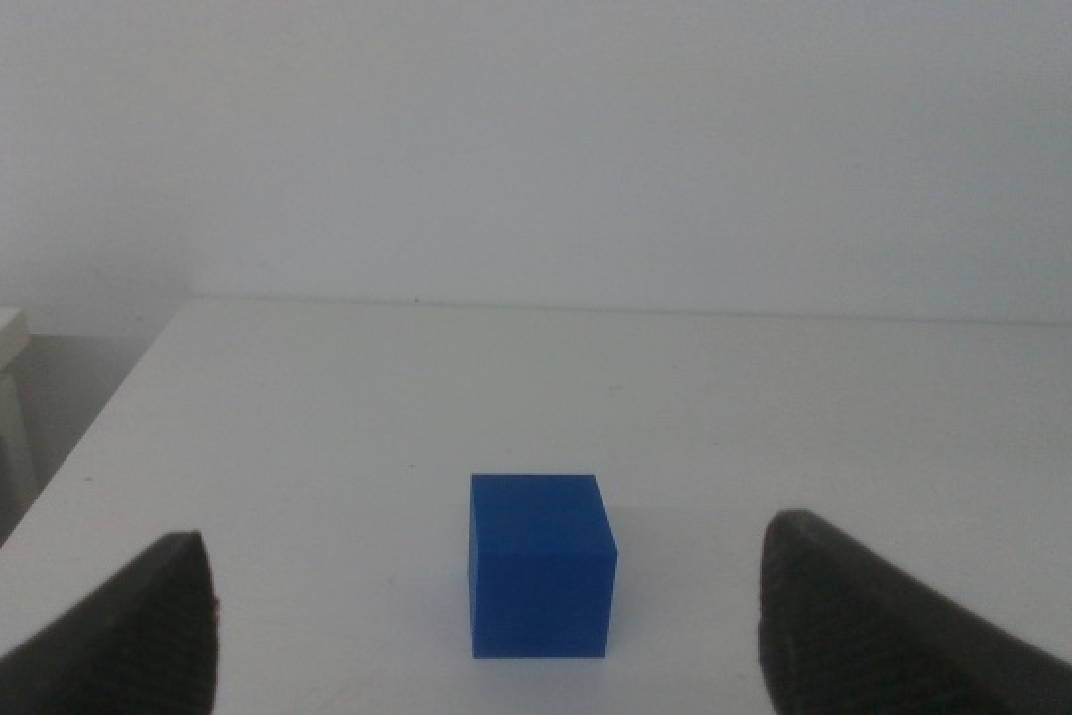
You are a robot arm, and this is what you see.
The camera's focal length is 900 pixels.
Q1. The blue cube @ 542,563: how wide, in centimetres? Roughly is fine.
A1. I'd estimate 5 cm.

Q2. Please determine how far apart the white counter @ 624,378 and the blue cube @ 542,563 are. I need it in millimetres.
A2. Approximately 258 mm.

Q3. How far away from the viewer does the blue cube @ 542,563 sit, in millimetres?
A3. I'd estimate 319 mm.

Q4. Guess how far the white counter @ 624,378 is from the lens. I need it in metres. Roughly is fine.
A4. Approximately 0.56 m.

